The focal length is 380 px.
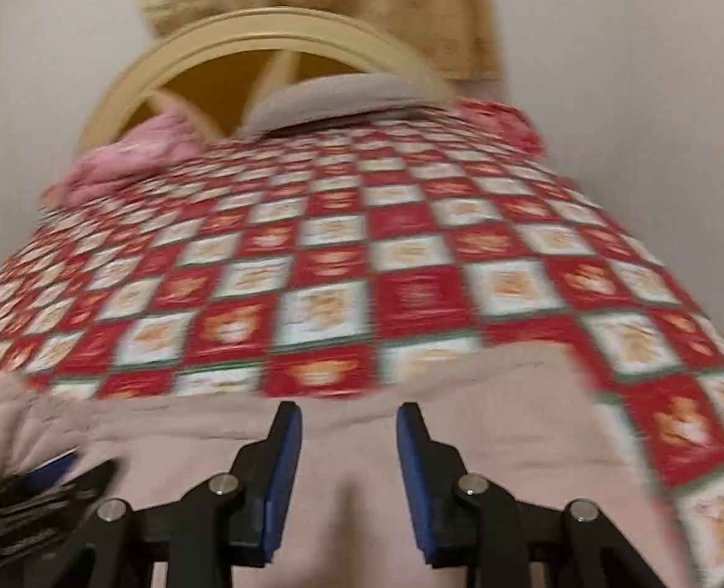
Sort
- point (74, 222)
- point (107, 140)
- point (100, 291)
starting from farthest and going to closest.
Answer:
point (107, 140) > point (74, 222) > point (100, 291)

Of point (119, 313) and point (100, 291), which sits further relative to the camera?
point (100, 291)

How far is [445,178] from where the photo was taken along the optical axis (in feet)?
2.083

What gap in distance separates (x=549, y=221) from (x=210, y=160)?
39.38 inches

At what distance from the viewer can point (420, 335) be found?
1.066ft

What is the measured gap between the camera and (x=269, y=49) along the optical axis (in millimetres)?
1235

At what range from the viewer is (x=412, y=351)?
1.020ft

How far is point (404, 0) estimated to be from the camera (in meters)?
1.158

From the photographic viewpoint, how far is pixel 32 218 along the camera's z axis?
150.5 cm

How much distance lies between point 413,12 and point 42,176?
1.974 metres

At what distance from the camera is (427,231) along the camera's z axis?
480 mm

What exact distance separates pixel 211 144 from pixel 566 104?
1568 mm

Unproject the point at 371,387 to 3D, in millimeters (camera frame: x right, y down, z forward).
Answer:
(8, 72, 286)

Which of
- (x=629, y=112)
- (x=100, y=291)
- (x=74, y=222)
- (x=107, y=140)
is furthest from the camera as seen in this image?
(x=107, y=140)

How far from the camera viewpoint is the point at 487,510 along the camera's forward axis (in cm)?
6.4

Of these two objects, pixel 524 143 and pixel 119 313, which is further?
pixel 524 143

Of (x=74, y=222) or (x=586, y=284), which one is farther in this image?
(x=74, y=222)

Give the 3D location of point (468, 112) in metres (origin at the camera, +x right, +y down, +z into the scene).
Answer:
(0.405, -0.689, 1.274)

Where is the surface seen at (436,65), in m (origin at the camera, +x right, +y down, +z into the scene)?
(0.309, -0.936, 1.317)

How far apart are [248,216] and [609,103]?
5.022 feet

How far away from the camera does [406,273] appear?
40.6cm

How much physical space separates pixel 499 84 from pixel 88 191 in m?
1.682

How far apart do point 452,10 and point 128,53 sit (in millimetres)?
1392
